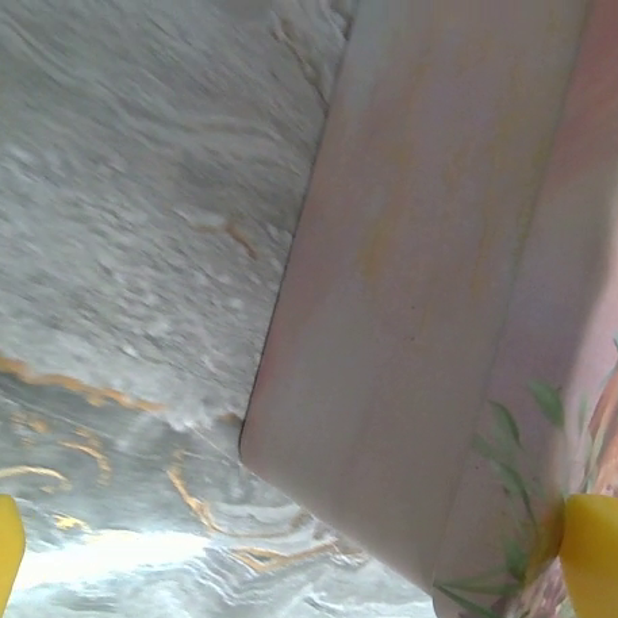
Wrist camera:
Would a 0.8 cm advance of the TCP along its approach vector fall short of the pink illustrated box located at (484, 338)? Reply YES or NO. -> YES
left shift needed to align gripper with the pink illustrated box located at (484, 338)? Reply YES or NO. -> NO
